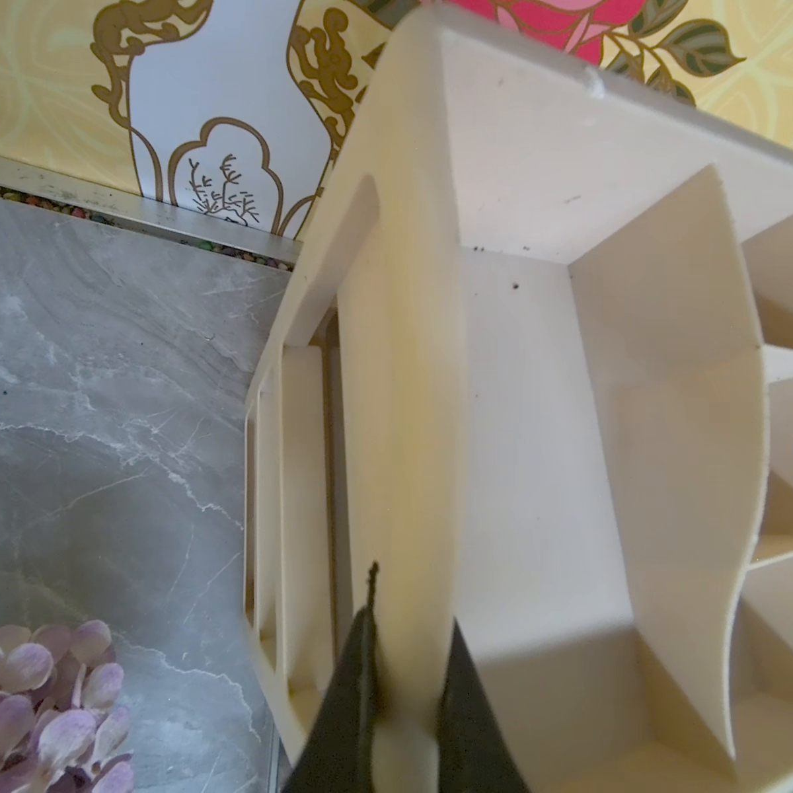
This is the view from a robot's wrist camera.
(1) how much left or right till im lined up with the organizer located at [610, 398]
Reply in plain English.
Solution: 89 millimetres to the right.
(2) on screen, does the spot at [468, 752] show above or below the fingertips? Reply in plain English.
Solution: The spot at [468, 752] appears below the fingertips in the camera image.
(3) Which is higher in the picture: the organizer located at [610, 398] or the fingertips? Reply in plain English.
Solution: In the picture, the organizer located at [610, 398] appears higher than the fingertips.
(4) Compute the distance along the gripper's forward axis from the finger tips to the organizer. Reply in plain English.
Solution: Looks like 99 millimetres.
